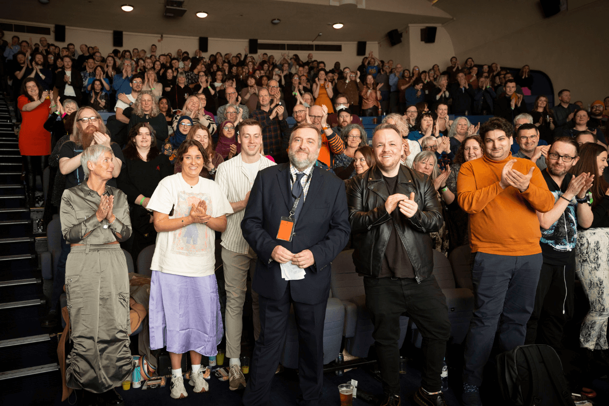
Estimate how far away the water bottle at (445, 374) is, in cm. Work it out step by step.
Edge pixels: (445, 357), (446, 391)
Physical size: about 21.5 cm
Size in the image = sqrt((446 - 445)^2 + (391 - 357)^2) = 34 px
Focal length: about 420 px
Depth = focal length * physical size / size in the image = 420 * 21.5 / 34 = 265.6 cm
